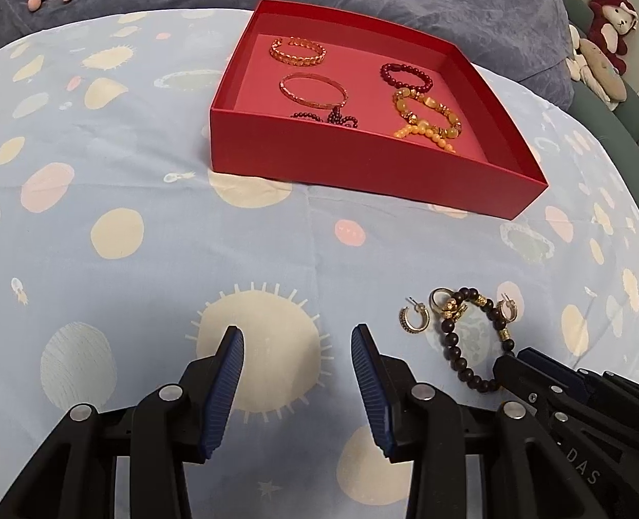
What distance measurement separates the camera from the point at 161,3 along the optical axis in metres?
0.54

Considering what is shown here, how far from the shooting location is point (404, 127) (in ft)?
0.81

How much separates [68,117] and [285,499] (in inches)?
12.26

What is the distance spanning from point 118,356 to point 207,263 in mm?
68

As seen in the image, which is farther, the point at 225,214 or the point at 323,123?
the point at 225,214

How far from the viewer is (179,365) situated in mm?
133

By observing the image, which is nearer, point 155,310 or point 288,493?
point 288,493

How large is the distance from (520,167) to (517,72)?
93.2 cm

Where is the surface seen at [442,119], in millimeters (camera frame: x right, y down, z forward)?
(126, -139, 280)

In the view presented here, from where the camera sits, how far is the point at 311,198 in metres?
0.19

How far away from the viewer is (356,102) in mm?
259

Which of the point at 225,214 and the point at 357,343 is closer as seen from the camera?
the point at 357,343

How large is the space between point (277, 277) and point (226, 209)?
51 millimetres

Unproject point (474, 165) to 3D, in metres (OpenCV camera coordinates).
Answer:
(0.100, -0.059, 0.179)

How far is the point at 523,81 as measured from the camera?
0.80m

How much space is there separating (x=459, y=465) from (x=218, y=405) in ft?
0.22

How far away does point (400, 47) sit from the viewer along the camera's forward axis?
1.022 ft

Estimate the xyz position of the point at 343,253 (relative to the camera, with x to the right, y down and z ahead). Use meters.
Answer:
(0.014, -0.003, 0.181)

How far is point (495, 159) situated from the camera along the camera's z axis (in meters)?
0.25

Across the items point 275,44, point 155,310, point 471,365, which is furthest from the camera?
point 275,44

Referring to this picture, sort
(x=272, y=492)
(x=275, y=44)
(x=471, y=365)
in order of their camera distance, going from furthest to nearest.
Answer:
1. (x=275, y=44)
2. (x=471, y=365)
3. (x=272, y=492)

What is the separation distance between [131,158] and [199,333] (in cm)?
12.9

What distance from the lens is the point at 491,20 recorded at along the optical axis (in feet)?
2.52
